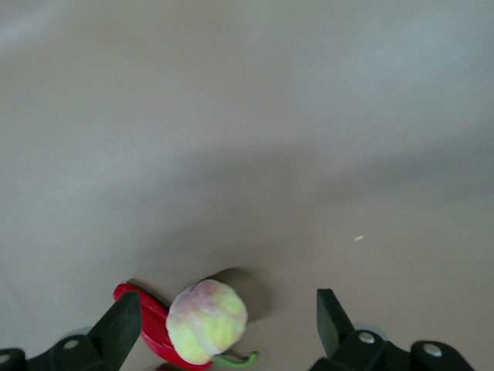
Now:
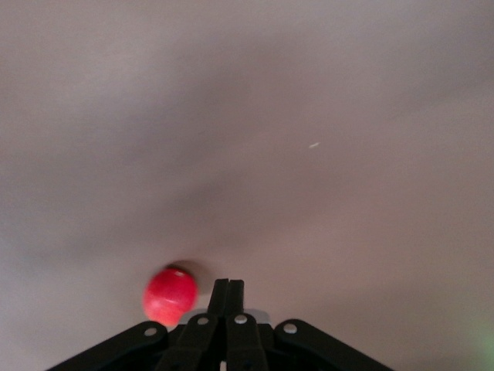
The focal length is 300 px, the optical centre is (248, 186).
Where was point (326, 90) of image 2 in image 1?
[369, 183]
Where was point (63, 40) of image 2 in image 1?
[109, 104]
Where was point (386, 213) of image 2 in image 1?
[432, 335]
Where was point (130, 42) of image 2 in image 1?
[174, 114]
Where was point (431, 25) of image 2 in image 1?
[484, 132]
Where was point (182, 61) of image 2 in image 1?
[222, 137]
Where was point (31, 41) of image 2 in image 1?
[78, 102]
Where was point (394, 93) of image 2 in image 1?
[444, 195]
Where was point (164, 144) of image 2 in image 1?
[185, 219]
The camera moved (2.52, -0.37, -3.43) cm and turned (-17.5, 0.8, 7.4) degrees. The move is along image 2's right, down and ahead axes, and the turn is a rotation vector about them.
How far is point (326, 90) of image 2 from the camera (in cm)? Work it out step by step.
In image 1: (369, 183)
Lens distortion: small
Corrected for the turn = (369, 183) rotated by (17.5, -0.8, -7.4) degrees = (364, 72)
Disparity in x = 364 − 326 = 38 px
Pixels from centre = 364 − 248 = 116 px
Depth = (focal length × move right − pixels from centre × move ahead) ÷ disparity = (300 × 2.52 − 116 × (-3.43)) ÷ 38 = (756 − (-397.88)) ÷ 38 = 1153.88 ÷ 38 = 30.4 cm
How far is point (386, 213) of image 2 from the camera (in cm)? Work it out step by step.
In image 1: (432, 335)
Lens distortion: small
Corrected for the turn = (432, 335) rotated by (17.5, -0.8, -7.4) degrees = (422, 211)
Disparity in x = 422 − 386 = 36 px
Pixels from centre = 422 − 248 = 174 px
Depth = (focal length × move right − pixels from centre × move ahead) ÷ disparity = (300 × 2.52 − 174 × (-3.43)) ÷ 36 = (756 − (-596.82)) ÷ 36 = 1352.82 ÷ 36 = 37.6 cm
